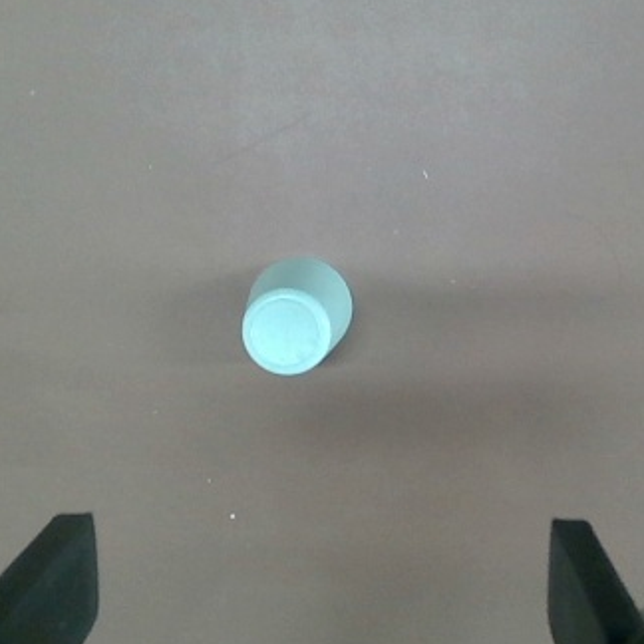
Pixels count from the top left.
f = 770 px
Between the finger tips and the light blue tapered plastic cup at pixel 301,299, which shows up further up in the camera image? the light blue tapered plastic cup at pixel 301,299
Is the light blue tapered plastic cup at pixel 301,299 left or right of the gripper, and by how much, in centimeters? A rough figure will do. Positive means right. -4
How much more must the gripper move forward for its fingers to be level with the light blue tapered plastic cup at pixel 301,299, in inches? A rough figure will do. 12
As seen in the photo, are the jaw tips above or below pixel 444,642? above
